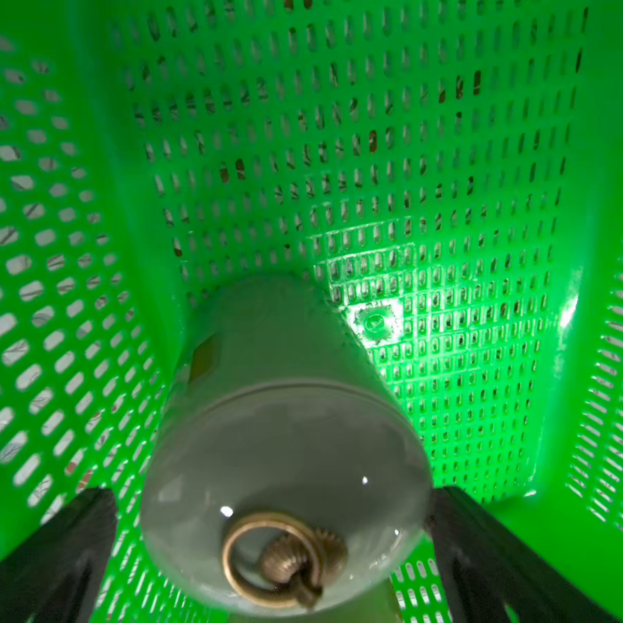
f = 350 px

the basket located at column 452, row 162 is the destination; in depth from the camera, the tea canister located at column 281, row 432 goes farther
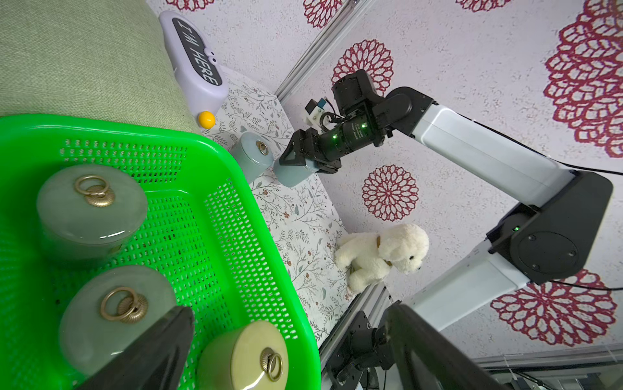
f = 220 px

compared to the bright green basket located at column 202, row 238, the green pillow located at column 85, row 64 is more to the left in this shot.
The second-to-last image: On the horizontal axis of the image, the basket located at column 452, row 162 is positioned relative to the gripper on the right.
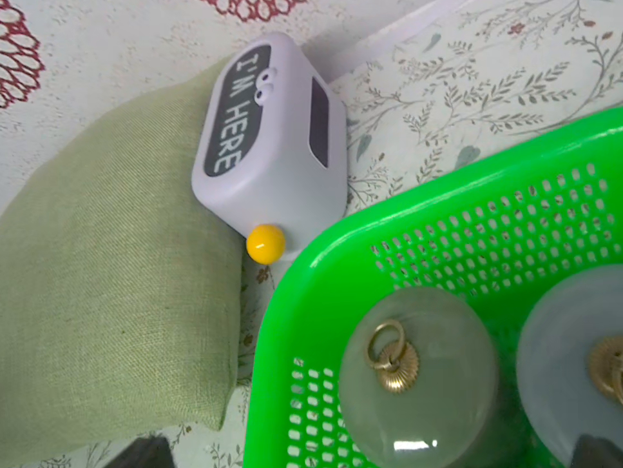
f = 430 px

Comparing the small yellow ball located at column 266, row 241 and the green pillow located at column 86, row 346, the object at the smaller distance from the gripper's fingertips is the small yellow ball.
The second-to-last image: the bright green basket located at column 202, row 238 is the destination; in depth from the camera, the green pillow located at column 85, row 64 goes farther
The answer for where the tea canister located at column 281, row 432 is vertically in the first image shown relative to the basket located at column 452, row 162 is down.
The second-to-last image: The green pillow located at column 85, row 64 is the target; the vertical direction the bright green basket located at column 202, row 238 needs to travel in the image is up.
